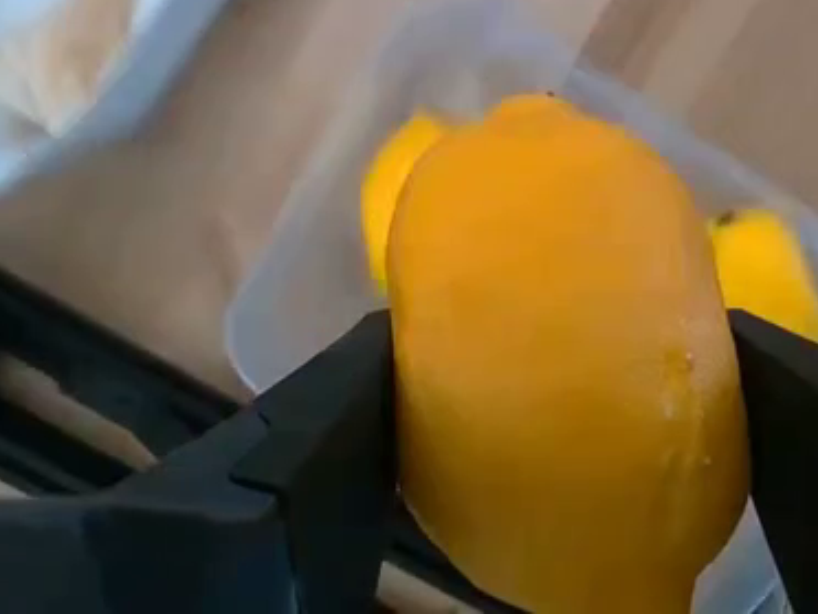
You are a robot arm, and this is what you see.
What's the distance to the orange-yellow lemon located at (564, 351) from the camera position?
Answer: The orange-yellow lemon located at (564, 351) sits 8.5cm from the camera.
